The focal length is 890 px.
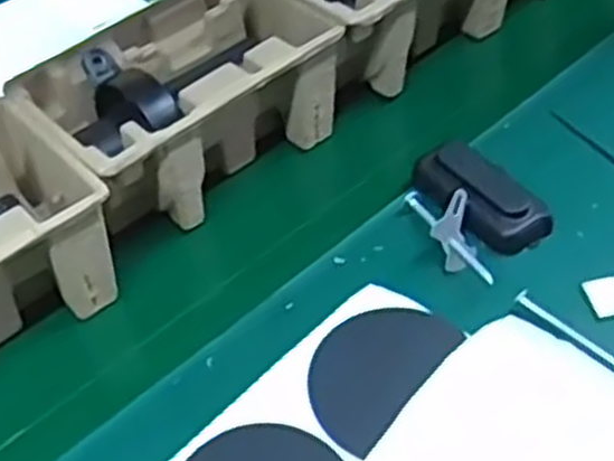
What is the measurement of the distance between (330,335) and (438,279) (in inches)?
5.78

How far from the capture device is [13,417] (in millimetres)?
595

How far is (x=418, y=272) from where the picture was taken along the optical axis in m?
0.63

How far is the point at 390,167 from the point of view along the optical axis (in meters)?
0.80

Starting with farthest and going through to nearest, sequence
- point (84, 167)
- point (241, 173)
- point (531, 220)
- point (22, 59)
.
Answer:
point (22, 59)
point (241, 173)
point (531, 220)
point (84, 167)

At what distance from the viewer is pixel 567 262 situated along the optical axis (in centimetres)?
63.2

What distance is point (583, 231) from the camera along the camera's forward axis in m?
0.66

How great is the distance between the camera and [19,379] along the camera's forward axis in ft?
1.97

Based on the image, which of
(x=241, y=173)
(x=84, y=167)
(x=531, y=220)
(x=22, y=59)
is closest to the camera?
(x=84, y=167)

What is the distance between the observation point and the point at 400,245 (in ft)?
2.13

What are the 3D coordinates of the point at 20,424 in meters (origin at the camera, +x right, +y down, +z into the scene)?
(-0.193, 0.130, 0.597)

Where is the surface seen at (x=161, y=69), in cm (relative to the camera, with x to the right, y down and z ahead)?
(-11.5, -12.7, 68.8)

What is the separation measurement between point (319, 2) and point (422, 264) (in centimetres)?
21.7

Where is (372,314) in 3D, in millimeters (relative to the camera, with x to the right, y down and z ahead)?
(37, 48, 513)

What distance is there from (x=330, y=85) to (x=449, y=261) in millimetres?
178

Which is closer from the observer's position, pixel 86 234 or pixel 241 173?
pixel 86 234

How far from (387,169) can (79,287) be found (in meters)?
0.32

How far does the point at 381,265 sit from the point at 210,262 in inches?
5.77

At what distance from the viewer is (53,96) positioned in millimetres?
656

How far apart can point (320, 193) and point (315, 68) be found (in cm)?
12.1

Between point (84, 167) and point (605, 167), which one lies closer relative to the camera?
point (84, 167)

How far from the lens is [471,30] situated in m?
0.83
